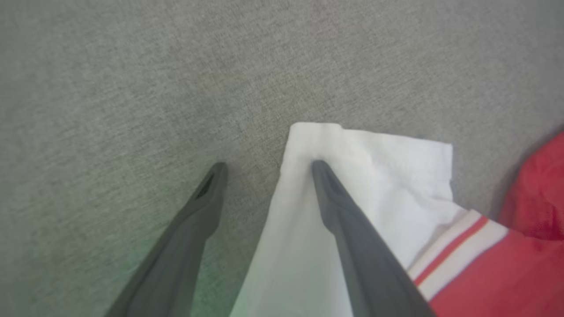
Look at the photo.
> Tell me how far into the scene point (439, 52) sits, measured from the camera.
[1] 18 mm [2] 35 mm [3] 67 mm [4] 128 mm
[4] 128 mm
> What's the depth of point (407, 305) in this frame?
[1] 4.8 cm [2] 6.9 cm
[1] 4.8 cm
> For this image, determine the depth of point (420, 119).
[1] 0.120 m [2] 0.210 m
[1] 0.120 m
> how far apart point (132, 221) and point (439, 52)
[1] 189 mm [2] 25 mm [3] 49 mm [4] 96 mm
[1] 189 mm
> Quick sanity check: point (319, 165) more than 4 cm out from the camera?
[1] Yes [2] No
[1] Yes
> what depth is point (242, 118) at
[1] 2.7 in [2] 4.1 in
[2] 4.1 in
